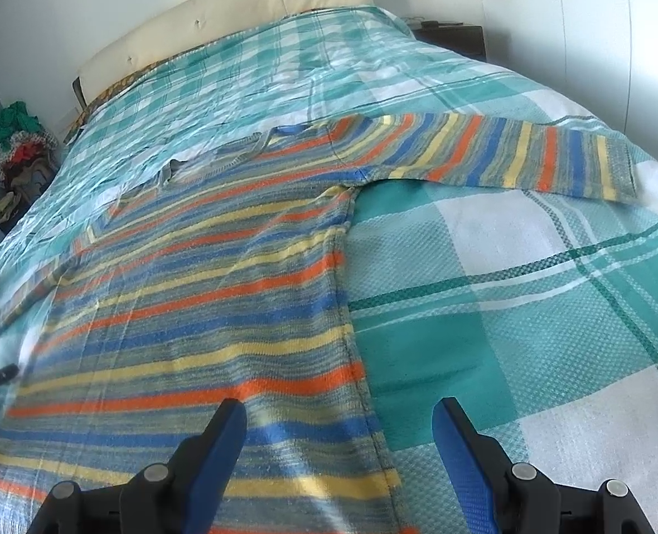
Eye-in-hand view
Tell me the distance from the viewpoint to the small striped knit sweater at (199,311). [m] Format: JSON
Answer:
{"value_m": 0.227}
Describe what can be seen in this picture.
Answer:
A long-sleeved knit top is spread on a green and white checked bed cover, with a pale headboard behind, a pile of fabric off to the left and two gripper fingers at the bottom edge.
How far does the small striped knit sweater at (199,311) sit from the point at (548,295) (m)? Format: JSON
Answer:
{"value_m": 0.222}
I'd like to know which is nearer the camera: the point at (122,425) or the point at (552,377). Format: JSON
Answer:
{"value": "point at (552,377)"}
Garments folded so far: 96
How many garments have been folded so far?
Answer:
96 garments
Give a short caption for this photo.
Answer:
A striped long-sleeved top laid out on a bed with a checked cover.
How far does the point at (354,270) lie from the point of view of this shot (m)? Format: JSON
Answer:
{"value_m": 0.217}
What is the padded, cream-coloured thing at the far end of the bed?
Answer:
A headboard
